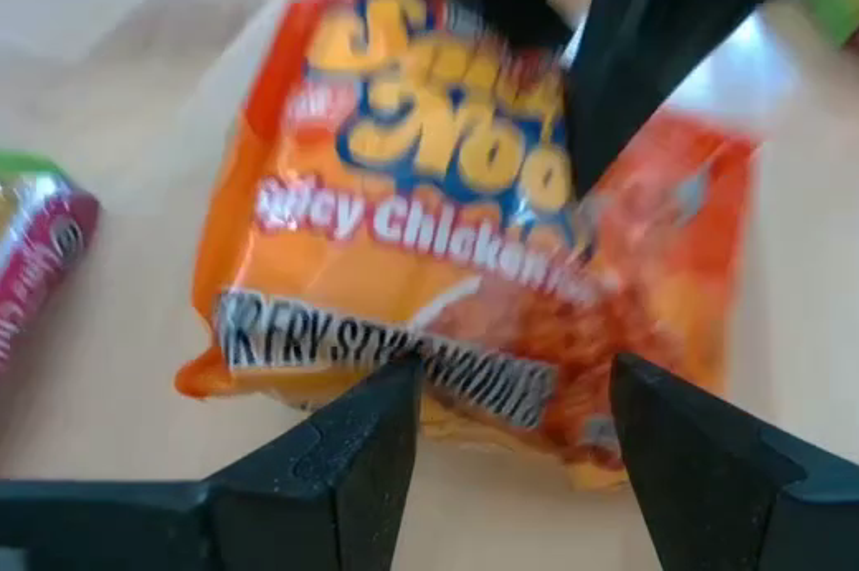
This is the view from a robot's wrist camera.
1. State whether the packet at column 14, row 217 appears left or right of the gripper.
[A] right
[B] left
B
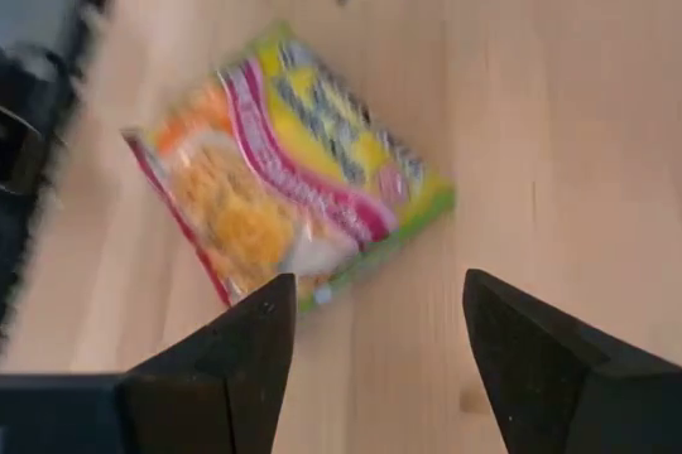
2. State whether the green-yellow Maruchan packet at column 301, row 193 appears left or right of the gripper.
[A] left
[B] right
A
